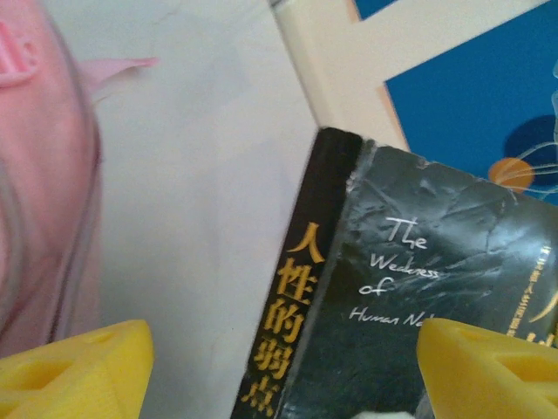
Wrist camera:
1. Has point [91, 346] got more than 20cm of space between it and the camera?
no
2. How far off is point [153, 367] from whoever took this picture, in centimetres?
It's roughly 23.5cm from the lens.
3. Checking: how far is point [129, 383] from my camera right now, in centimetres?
About 8.1cm from the camera.
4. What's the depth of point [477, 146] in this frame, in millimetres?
Roughly 574mm from the viewpoint.
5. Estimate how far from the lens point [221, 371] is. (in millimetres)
Around 282mm.
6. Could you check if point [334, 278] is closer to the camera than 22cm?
yes
